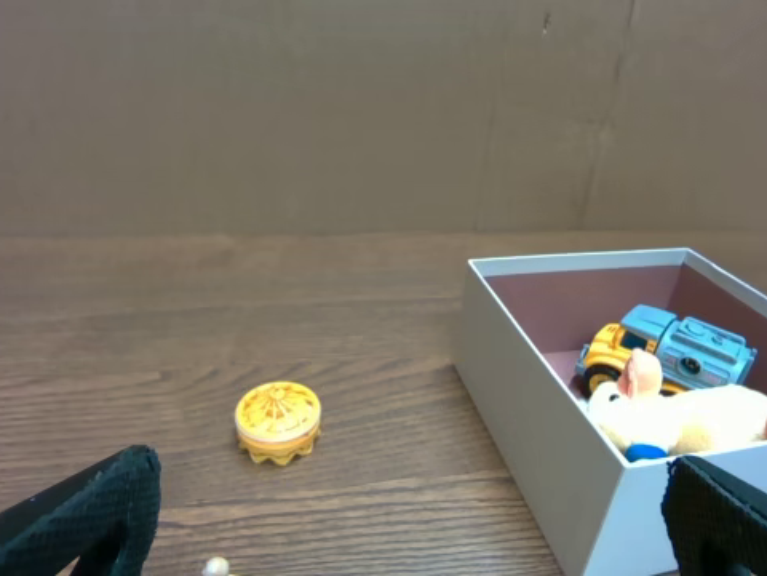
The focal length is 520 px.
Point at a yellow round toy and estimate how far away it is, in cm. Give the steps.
Location: (280, 407)
Edges: (235, 423), (320, 423)
Span in the image = 320 - 235 = 85 px
Physical span ~ 5.0 cm
Depth = focal length * physical span / span in the image = 520 * 5.0 / 85 = 30.6 cm
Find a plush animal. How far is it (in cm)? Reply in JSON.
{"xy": [713, 418], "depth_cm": 28.8}
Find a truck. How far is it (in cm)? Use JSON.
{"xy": [707, 354], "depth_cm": 33.0}
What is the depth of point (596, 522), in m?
0.231
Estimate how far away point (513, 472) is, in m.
0.313
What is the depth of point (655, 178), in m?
0.663
